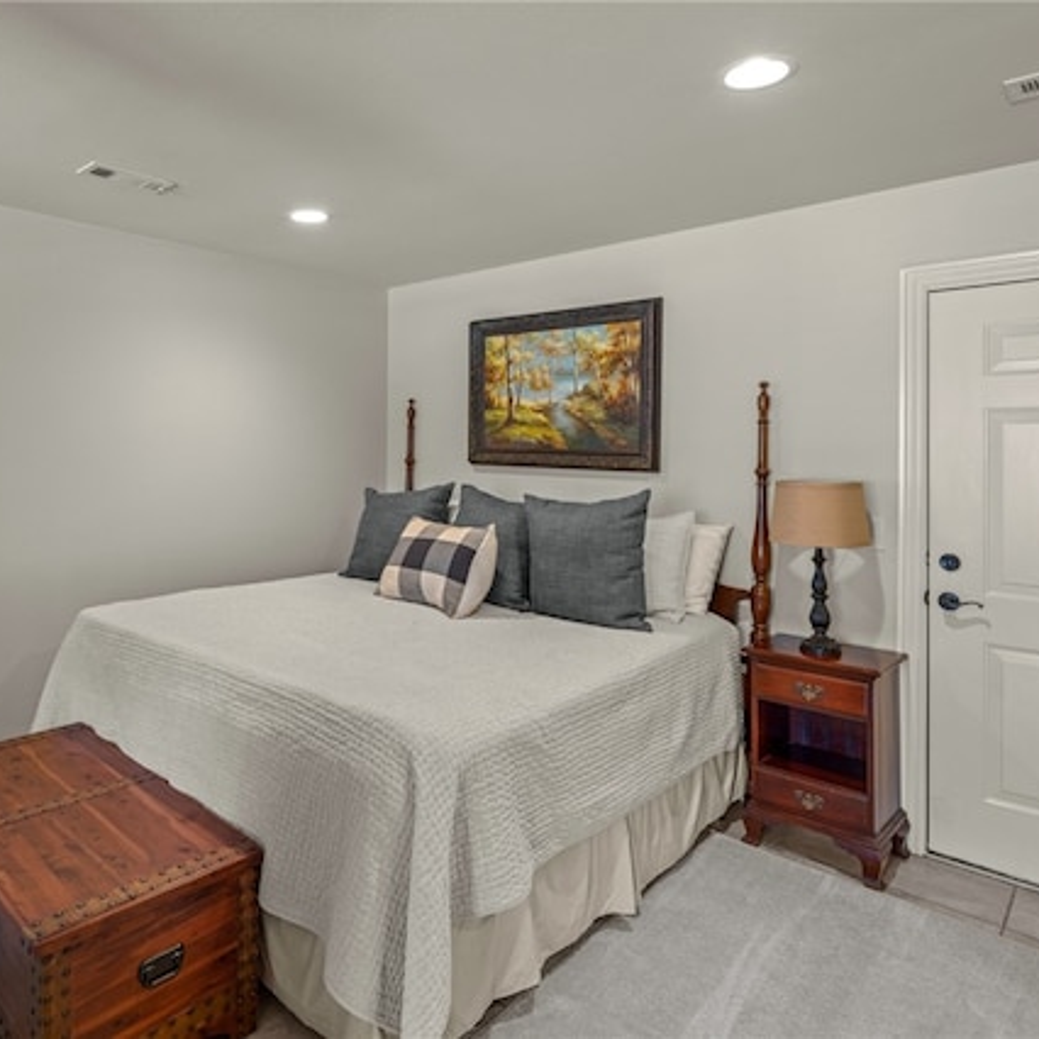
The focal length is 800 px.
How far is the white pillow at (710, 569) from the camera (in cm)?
324.8
